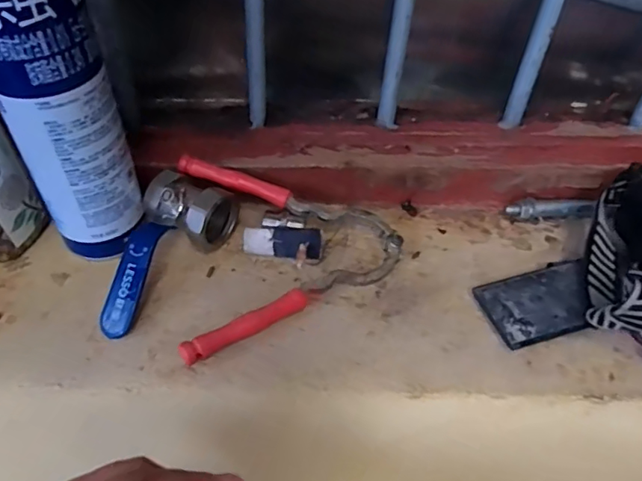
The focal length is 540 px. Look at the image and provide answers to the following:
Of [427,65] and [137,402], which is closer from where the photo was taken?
[137,402]

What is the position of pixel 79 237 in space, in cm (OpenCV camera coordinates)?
(-16.9, -0.2, 36.9)

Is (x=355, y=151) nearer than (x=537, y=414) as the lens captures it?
No

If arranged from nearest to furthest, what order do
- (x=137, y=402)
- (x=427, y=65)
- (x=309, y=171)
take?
1. (x=137, y=402)
2. (x=309, y=171)
3. (x=427, y=65)

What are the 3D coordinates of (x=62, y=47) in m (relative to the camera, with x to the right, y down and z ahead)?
(-0.137, -0.102, 0.278)

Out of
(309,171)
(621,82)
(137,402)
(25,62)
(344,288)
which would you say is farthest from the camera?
(621,82)

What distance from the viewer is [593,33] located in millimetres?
473

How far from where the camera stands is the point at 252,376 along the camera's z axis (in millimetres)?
330

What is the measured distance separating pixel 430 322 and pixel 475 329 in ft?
0.098

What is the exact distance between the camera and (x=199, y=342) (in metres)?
0.327

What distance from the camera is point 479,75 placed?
0.542 m

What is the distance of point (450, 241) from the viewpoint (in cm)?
42.0

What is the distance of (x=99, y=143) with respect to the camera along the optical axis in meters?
0.326

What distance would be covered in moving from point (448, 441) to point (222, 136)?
0.289 m

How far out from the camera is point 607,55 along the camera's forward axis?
479 millimetres

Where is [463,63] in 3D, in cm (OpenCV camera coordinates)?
(14.0, -17.6, 53.8)

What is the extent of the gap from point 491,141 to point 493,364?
0.186 metres

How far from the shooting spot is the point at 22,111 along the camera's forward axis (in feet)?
0.973

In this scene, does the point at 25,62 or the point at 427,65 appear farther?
the point at 427,65

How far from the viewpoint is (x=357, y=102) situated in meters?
0.470

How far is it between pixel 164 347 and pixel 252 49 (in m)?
0.220

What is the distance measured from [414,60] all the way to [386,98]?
0.466 ft

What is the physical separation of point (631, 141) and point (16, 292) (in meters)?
0.486
